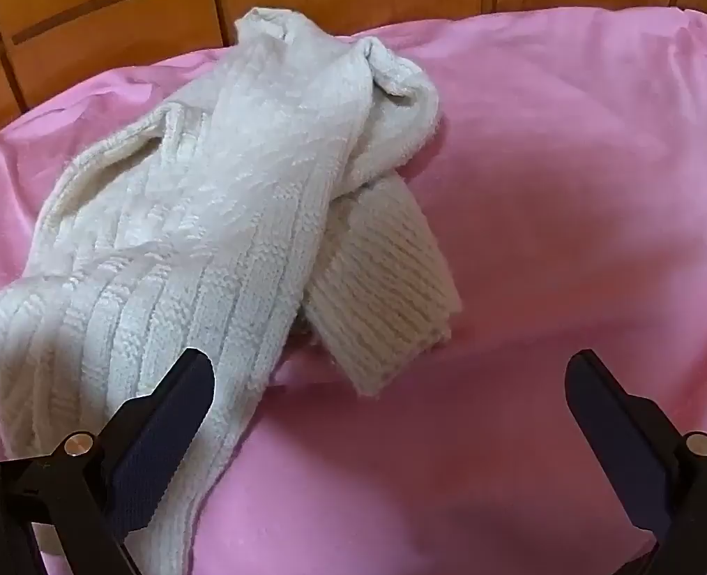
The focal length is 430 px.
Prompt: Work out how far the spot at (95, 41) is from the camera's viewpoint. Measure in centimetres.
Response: Roughly 48.6 centimetres.

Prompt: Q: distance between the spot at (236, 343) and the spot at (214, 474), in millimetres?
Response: Roughly 68 millimetres in a straight line.

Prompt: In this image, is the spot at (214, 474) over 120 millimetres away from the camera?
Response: yes

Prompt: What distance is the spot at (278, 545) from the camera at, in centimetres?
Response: Approximately 17.1 centimetres.

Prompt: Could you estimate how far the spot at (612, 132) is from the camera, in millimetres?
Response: The spot at (612, 132) sits about 325 millimetres away.

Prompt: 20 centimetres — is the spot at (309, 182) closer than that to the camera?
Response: no

